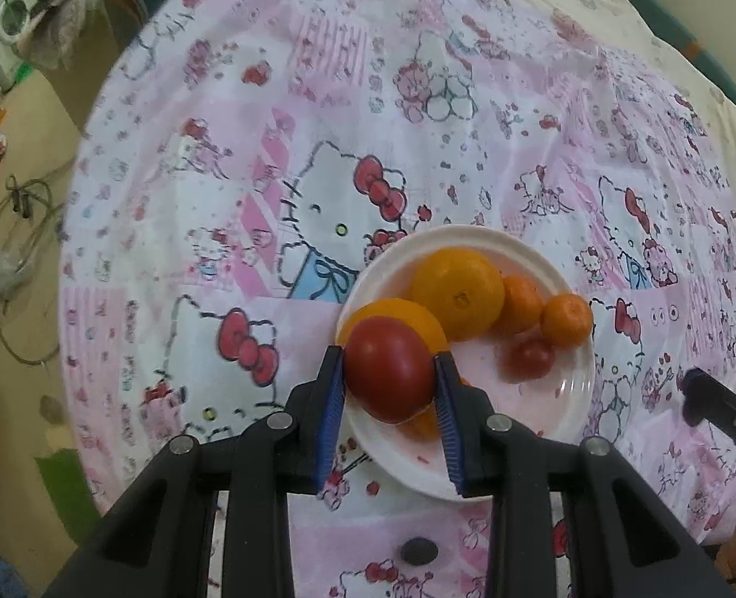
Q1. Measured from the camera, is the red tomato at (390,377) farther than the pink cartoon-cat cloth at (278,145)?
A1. no

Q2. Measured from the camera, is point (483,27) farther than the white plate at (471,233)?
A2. yes

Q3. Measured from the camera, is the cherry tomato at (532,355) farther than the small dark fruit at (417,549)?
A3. yes

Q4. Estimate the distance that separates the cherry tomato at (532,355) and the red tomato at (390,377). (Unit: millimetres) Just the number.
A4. 162

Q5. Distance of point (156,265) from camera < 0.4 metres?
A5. yes

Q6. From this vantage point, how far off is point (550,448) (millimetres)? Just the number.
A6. 69

